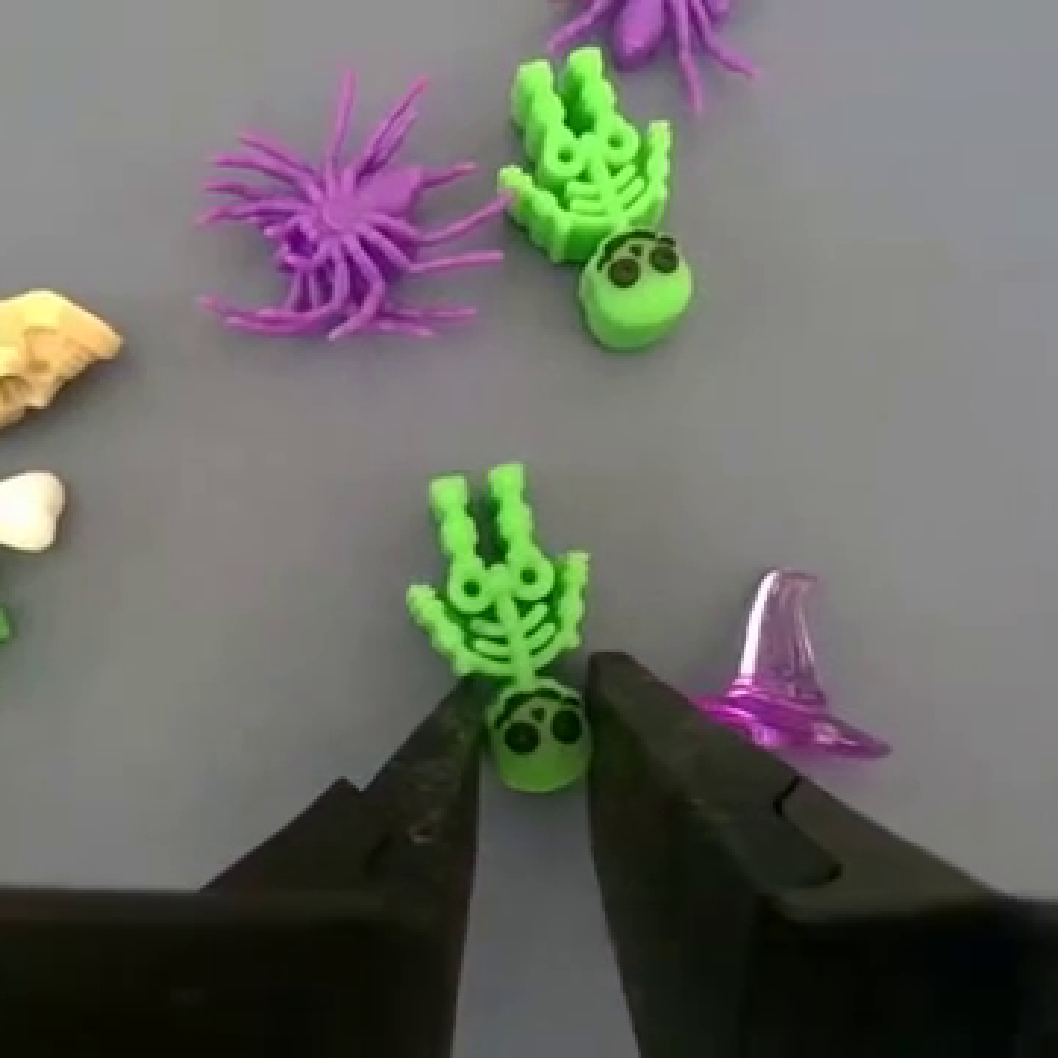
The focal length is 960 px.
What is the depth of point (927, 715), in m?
0.11
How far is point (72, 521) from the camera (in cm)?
10.9
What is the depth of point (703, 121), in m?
0.12
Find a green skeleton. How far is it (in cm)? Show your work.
Location: (506, 612)
Endpoints: (498, 465), (498, 774)
Size in pixels = 774 - 465 = 309 px
Physical size ≈ 3.3 cm
Depth = focal length · physical size / size in pixels = 960 · 3.3 / 309 = 10.3 cm
